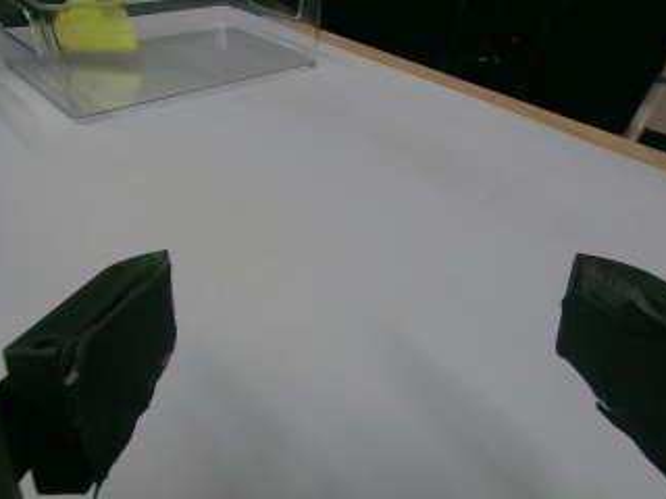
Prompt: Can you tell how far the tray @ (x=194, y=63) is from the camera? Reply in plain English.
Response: The depth of the tray @ (x=194, y=63) is 404 millimetres.

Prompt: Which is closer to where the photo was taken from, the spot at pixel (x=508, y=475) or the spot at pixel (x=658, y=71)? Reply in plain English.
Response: Of the spot at pixel (x=508, y=475) and the spot at pixel (x=658, y=71), the shallower in depth is the spot at pixel (x=508, y=475).

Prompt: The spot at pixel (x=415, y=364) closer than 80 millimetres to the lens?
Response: No.

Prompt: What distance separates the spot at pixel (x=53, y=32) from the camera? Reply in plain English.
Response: From the lens, the spot at pixel (x=53, y=32) is about 284 millimetres away.

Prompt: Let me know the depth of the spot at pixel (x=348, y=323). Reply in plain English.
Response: Seen from the camera, the spot at pixel (x=348, y=323) lies at a depth of 207 millimetres.

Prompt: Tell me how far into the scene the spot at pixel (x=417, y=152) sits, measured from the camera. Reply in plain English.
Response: The range from the camera to the spot at pixel (x=417, y=152) is 340 millimetres.

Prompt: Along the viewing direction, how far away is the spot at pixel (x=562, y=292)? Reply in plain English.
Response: The camera is separated from the spot at pixel (x=562, y=292) by 236 millimetres.

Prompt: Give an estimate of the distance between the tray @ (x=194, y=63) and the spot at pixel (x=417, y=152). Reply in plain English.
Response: The straight-line distance between the tray @ (x=194, y=63) and the spot at pixel (x=417, y=152) is 220 millimetres.

